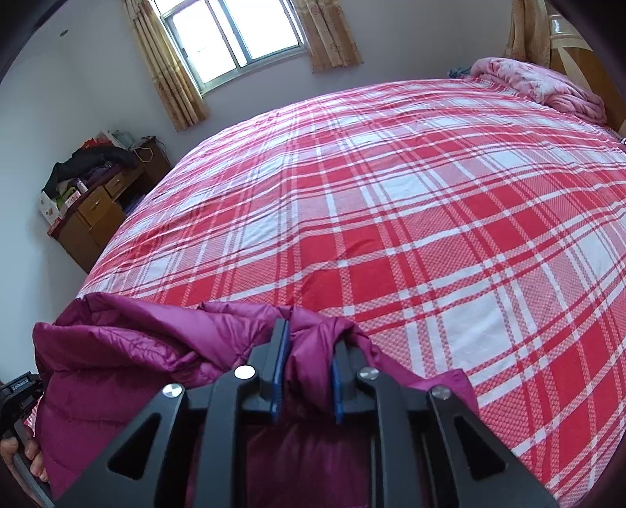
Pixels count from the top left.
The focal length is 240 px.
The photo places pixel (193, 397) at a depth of 0.068 meters.
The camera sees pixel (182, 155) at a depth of 1.821 meters.
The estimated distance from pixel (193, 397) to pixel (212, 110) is 2.138 meters.
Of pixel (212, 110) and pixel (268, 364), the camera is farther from pixel (212, 110).
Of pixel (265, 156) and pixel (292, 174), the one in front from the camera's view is pixel (292, 174).
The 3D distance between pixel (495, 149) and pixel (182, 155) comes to 2.289 meters.
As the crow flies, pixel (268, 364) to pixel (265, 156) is 0.427 meters.
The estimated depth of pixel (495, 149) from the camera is 0.221 meters.
